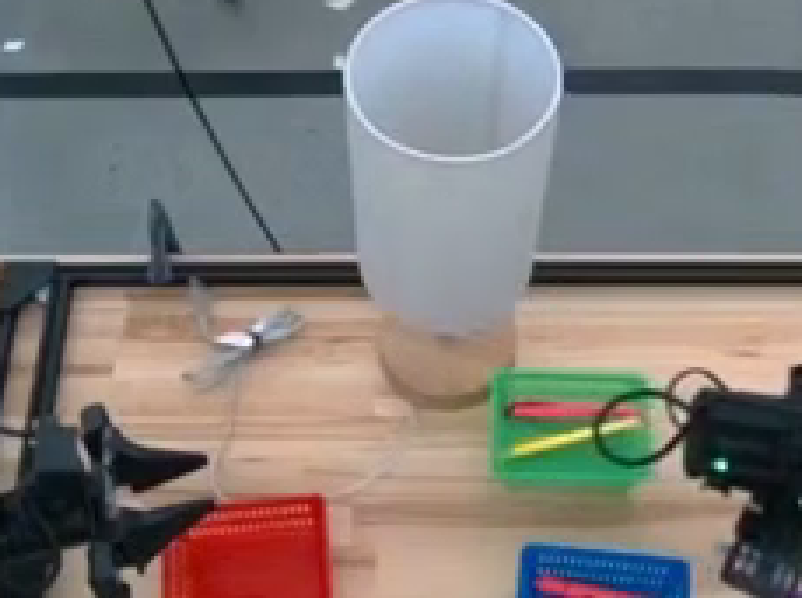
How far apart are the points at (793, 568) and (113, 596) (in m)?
0.51
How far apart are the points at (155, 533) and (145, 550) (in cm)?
1.7
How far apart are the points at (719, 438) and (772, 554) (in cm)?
13.3
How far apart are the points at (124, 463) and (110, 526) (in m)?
0.07
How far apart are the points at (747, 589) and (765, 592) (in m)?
0.01
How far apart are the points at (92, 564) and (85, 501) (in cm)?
6.1
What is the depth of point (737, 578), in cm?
83.5
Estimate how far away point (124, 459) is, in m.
0.91
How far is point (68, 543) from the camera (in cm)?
88.0
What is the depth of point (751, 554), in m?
0.84
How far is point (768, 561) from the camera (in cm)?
83.5
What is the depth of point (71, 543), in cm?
88.1
